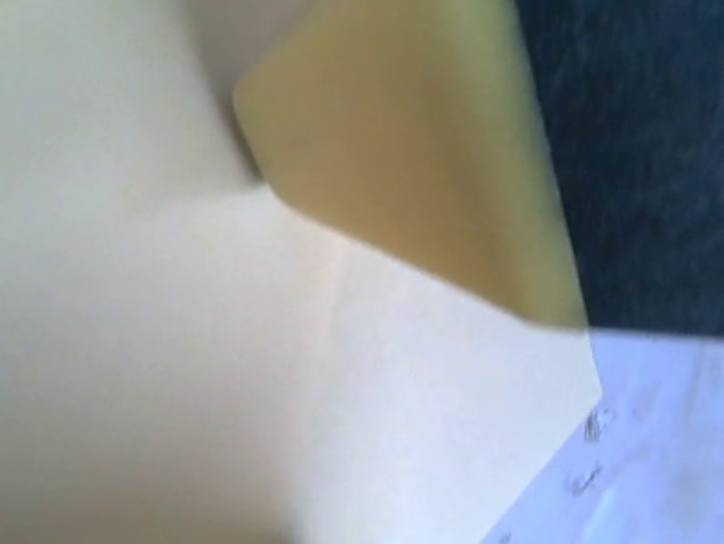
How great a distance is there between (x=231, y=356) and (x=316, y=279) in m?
0.015

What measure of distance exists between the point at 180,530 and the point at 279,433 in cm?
1.7

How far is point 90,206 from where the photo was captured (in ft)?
0.237

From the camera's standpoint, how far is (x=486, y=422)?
11.6 centimetres

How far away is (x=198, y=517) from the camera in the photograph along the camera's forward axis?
8.2cm

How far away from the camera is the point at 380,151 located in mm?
64

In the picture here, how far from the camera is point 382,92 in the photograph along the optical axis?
0.196ft

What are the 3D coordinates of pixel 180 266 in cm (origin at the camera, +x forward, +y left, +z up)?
(7.9, 2.0, 0.1)

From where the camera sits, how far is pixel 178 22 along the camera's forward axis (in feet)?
0.256

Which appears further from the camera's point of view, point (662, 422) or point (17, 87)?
point (662, 422)

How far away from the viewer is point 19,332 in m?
0.068

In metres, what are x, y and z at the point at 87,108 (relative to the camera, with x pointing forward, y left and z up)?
(0.072, 0.027, 0.016)

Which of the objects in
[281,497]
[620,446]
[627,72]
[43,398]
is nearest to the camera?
[627,72]

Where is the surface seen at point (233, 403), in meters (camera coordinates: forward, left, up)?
(0.084, 0.015, -0.016)

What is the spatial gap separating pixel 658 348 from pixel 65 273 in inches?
4.79

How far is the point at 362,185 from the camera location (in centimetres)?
6.9

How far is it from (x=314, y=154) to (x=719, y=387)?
0.138 m

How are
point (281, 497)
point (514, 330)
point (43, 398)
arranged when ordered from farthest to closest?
point (514, 330) > point (281, 497) > point (43, 398)

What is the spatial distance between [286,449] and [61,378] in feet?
0.101

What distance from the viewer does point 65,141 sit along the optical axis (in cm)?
7.0

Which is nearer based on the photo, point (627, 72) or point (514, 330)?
point (627, 72)

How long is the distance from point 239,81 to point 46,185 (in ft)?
0.075

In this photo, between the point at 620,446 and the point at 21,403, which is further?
the point at 620,446
